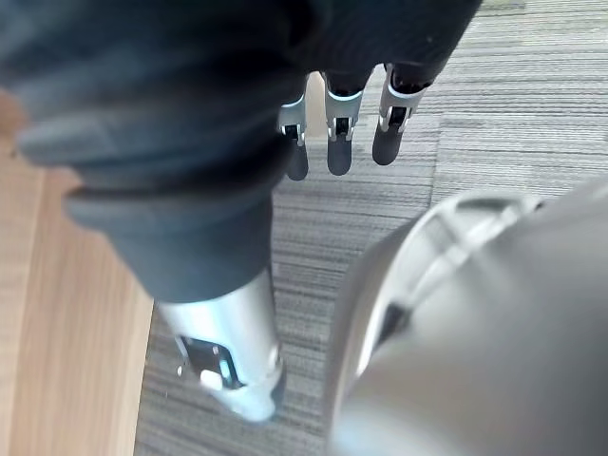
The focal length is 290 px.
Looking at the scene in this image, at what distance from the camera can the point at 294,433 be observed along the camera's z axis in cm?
57.2

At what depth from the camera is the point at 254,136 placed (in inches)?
2.20

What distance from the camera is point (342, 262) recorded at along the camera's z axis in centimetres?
57.0

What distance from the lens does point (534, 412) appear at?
0.209ft

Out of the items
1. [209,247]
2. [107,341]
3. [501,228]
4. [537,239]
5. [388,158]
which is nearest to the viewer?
[209,247]

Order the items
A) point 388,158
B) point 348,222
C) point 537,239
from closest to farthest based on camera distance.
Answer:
point 537,239
point 388,158
point 348,222

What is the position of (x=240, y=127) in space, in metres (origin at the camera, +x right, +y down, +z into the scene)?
(-0.010, -0.021, 0.053)

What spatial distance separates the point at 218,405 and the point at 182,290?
2.222ft

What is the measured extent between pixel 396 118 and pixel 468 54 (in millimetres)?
535

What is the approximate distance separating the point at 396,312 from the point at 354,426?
0.038 metres

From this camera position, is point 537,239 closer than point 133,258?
No

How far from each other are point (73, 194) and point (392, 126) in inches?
6.12

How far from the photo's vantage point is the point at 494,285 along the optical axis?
0.087 metres

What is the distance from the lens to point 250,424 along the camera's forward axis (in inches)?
23.67

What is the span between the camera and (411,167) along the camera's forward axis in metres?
0.543

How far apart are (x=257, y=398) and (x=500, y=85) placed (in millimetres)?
647

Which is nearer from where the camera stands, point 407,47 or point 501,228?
point 407,47

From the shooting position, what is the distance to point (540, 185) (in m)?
0.479

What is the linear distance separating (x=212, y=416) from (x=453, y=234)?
2.239 ft

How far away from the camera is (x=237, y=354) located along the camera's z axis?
80 mm

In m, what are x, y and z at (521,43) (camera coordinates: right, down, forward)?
(0.401, -0.350, 0.502)

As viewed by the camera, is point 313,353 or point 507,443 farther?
point 313,353

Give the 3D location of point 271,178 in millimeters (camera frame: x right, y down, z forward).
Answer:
(-5, -13, 62)
